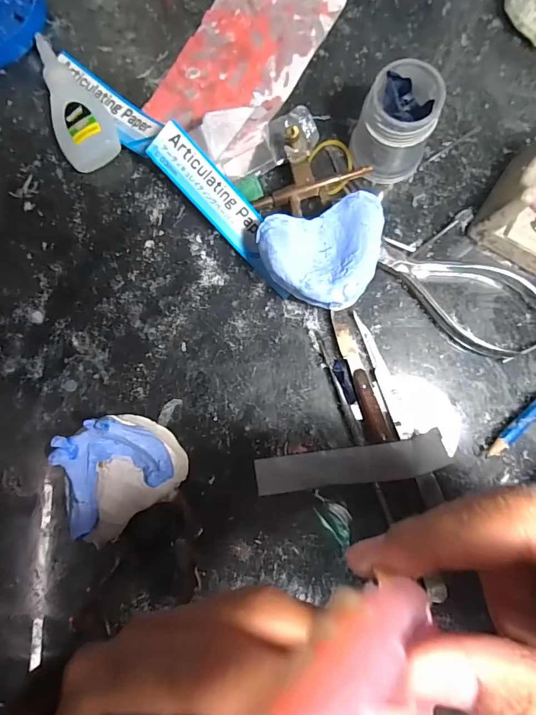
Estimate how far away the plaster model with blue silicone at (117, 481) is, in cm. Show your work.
Endpoints: (68, 521), (187, 456)
True span ≈ 7.7 cm
Span in the image = √((187 - 68)² + (521 - 456)²) = 136 px
Focal length ≈ 420 px
Distance = focal length · true span / span in the image = 420 · 7.7 / 136 = 23.8 cm
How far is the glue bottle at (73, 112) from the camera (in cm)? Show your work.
Endpoints: (37, 33), (104, 167)
True span ≈ 9.3 cm
Span in the image = √((104 - 37)² + (167 - 33)²) = 150 px
Distance = focal length · true span / span in the image = 420 · 9.3 / 150 = 26.0 cm
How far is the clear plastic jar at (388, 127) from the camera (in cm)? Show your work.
Endpoints: (424, 61), (372, 182)
True span ≈ 7.5 cm
Span in the image = √((424 - 372)² + (182 - 61)²) = 132 px
Distance = focal length · true span / span in the image = 420 · 7.5 / 132 = 23.9 cm
